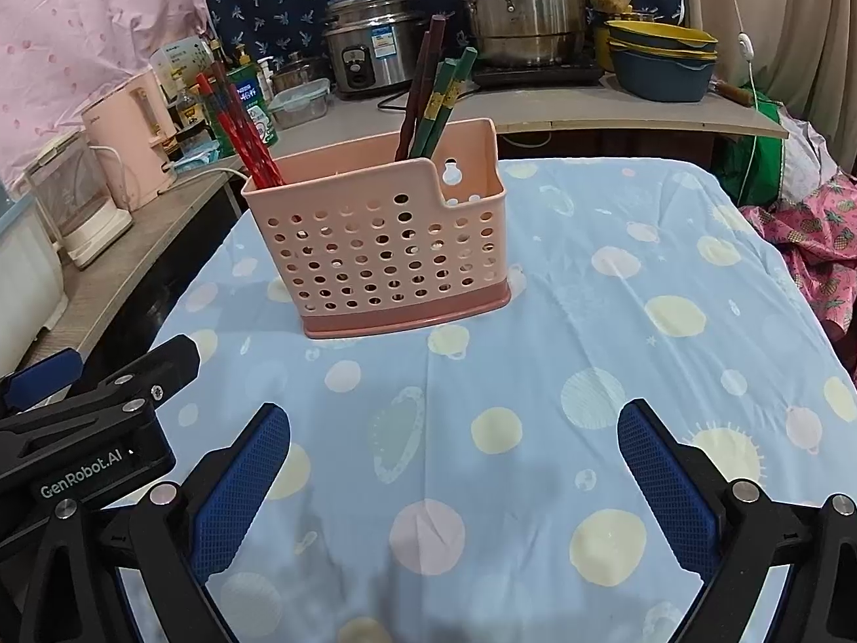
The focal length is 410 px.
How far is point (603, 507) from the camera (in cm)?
20.8
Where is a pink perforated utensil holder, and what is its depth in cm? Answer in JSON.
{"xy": [386, 246], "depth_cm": 28.8}
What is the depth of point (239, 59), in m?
0.886
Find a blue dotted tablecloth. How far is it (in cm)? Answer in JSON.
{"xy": [548, 377], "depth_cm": 28.4}
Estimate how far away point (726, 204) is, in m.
0.431
